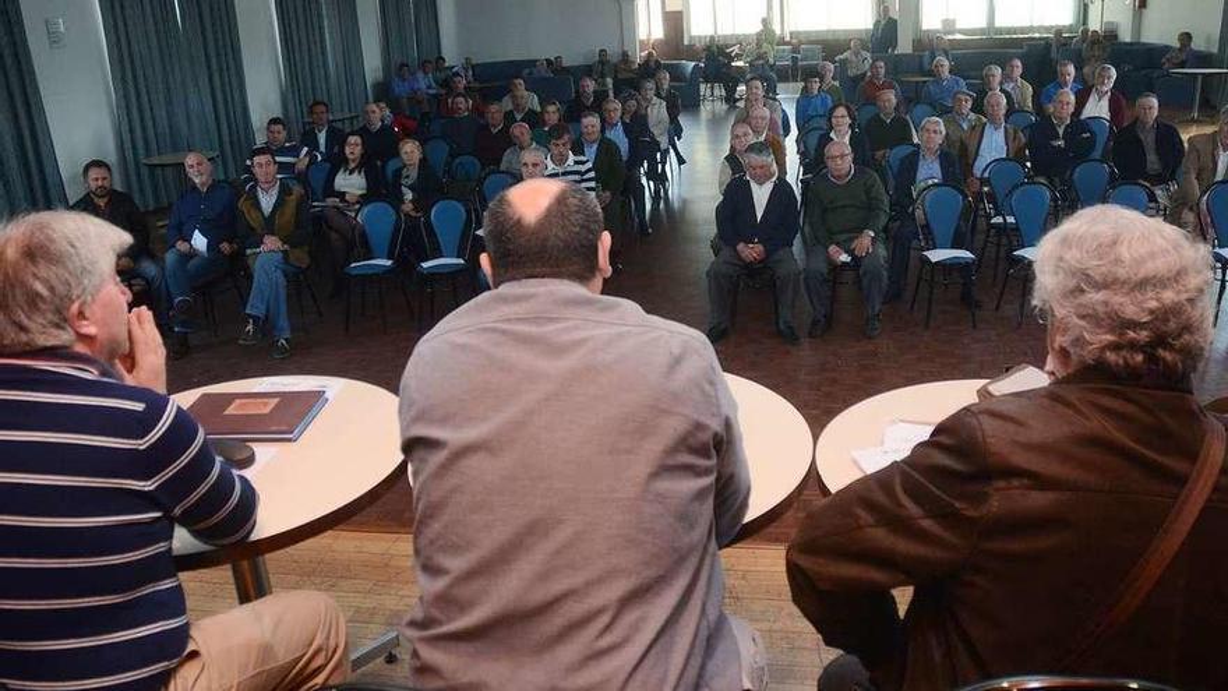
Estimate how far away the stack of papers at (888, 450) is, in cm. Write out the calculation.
Edge pixels: (863, 474), (929, 423)
Real span ≈ 18.2 cm
Span in pixels = sqrt((929 - 863)^2 + (474 - 423)^2) = 83 px
Focal length ≈ 970 px
Depth = focal length * real span / span in pixels = 970 * 18.2 / 83 = 212.7 cm
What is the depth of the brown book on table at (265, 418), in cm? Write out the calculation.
Edge pixels: (186, 408), (325, 405)
Real span ≈ 34.1 cm
Span in pixels = sqrt((325 - 186)^2 + (408 - 405)^2) = 139 px
Depth = focal length * real span / span in pixels = 970 * 34.1 / 139 = 238.0 cm
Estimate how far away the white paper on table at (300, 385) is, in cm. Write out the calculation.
Edge pixels: (256, 379), (338, 390)
Real span ≈ 22.3 cm
Span in pixels = sqrt((338 - 256)^2 + (390 - 379)^2) = 83 px
Depth = focal length * real span / span in pixels = 970 * 22.3 / 83 = 260.6 cm
